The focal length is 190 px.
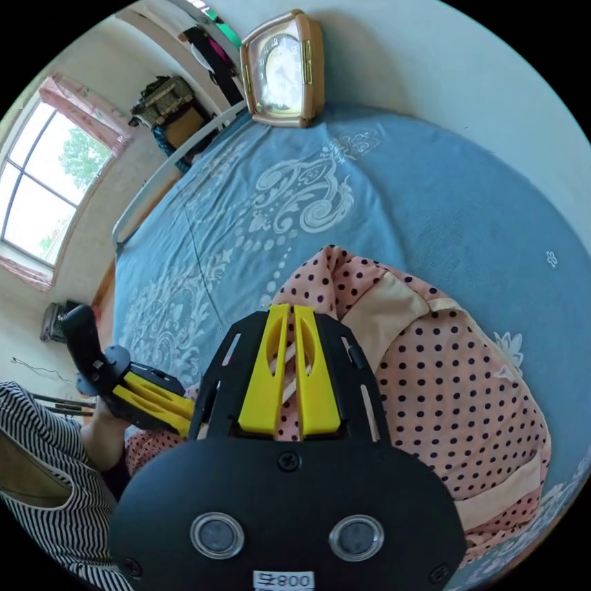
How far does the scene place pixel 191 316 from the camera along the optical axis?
15.84 inches

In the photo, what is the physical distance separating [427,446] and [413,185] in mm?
409

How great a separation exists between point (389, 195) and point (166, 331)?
58.0cm

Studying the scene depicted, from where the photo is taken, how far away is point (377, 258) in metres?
0.28

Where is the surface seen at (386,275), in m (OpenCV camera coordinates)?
(0.112, -0.026, 0.225)

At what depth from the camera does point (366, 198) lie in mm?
318

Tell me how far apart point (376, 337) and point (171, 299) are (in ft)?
1.63

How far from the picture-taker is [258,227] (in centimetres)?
40.9

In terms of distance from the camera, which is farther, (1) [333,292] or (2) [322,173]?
(2) [322,173]

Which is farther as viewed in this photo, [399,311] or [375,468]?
[399,311]

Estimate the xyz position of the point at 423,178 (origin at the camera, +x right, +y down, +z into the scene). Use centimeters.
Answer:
(24.1, -22.4, 28.3)

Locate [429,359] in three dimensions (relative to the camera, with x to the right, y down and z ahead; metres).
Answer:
(0.166, 0.074, 0.196)

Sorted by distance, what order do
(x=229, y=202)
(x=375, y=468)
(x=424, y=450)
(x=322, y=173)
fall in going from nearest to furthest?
(x=375, y=468) → (x=424, y=450) → (x=322, y=173) → (x=229, y=202)

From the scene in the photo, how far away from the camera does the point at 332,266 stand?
25.9 centimetres

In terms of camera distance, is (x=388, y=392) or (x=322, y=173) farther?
(x=322, y=173)

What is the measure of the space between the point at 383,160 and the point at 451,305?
336 mm

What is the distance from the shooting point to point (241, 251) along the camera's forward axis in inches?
15.96

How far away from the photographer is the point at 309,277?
0.845ft

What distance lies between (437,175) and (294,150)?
0.39m

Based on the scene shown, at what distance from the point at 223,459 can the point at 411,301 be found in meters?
0.24

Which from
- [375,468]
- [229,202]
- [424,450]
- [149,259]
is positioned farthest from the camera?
[149,259]

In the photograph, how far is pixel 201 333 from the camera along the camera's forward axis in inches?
14.55

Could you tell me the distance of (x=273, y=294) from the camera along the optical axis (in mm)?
330
